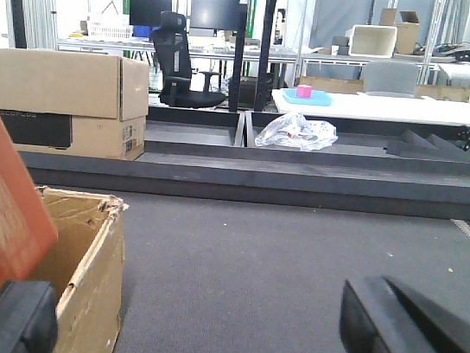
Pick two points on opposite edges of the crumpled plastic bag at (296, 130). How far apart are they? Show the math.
True size ≈ 27.7 cm
Endpoints: (263, 128), (337, 134)
Size in the image = √((337 - 263)² + (134 - 128)²) = 74 px
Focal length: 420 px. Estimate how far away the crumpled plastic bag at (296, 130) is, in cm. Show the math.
Depth = focal length · true size / size in the image = 420 · 27.7 / 74 = 157.2 cm
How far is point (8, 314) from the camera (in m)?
0.09
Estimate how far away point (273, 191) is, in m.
0.93
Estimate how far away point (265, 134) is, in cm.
164.3
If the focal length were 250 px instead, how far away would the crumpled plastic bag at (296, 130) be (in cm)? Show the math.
Depth = focal length · true size / size in the image = 250 · 27.7 / 74 = 93.6 cm
